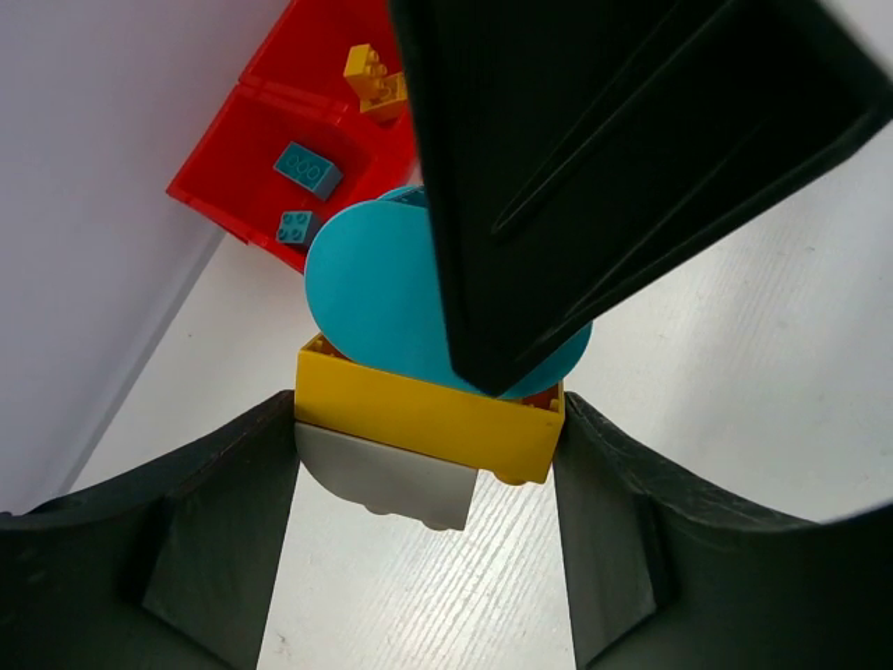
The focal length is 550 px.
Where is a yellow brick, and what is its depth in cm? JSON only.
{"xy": [507, 438], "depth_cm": 12.3}
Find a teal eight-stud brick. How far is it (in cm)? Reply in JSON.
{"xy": [314, 173], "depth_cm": 49.4}
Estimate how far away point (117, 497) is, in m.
0.08
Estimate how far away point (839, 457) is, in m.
0.30
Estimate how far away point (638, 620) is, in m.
0.08
